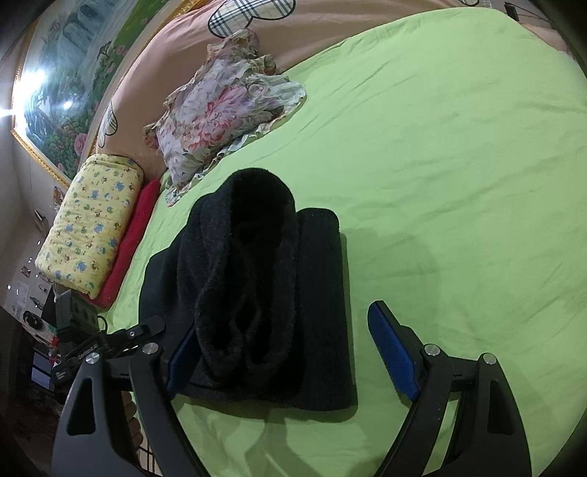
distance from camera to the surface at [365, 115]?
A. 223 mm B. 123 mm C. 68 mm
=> A
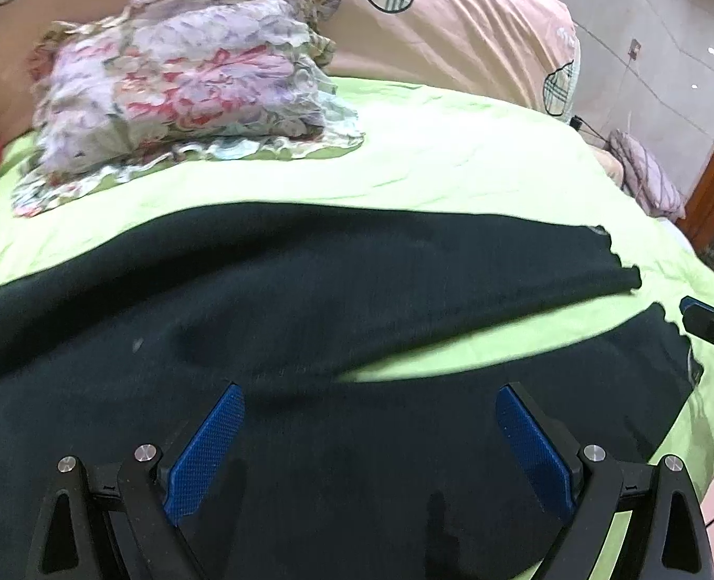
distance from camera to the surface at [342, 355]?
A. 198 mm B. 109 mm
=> A
